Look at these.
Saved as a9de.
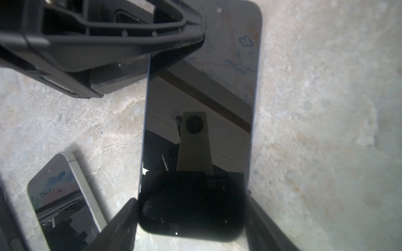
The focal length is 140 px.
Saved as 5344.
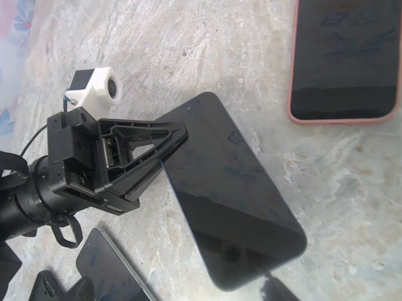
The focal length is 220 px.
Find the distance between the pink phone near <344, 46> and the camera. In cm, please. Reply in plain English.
From where the picture was taken, the pink phone near <344, 46> is about 19.7 cm away.
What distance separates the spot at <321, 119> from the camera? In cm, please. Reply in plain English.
The spot at <321, 119> appears at a camera distance of 19.4 cm.
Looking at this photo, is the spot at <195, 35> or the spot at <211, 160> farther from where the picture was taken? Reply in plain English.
Of the spot at <195, 35> and the spot at <211, 160>, the one sitting further away is the spot at <195, 35>.
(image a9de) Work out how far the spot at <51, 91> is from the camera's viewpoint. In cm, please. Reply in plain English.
In camera coordinates, the spot at <51, 91> has a depth of 15.5 cm.
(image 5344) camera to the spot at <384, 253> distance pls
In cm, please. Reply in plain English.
In camera coordinates, the spot at <384, 253> has a depth of 17.1 cm.
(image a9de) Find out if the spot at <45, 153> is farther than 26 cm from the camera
No.
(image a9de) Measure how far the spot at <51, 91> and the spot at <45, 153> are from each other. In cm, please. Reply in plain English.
The vector from the spot at <51, 91> to the spot at <45, 153> has a length of 6.4 cm.
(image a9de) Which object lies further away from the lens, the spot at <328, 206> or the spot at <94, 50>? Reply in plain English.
Given the spot at <328, 206> and the spot at <94, 50>, the farther one from the lens is the spot at <328, 206>.
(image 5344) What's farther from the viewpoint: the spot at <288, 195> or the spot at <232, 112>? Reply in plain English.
For the spot at <288, 195> versus the spot at <232, 112>, the deeper object is the spot at <232, 112>.
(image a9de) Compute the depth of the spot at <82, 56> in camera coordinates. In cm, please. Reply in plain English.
The distance between the lens and the spot at <82, 56> is 6.5 cm.
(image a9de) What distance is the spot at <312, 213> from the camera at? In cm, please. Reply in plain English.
From the lens, the spot at <312, 213> is about 8.7 cm away.
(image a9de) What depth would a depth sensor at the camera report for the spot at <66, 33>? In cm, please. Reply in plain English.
Relative to the camera, the spot at <66, 33> sits at a depth of 6.0 cm.
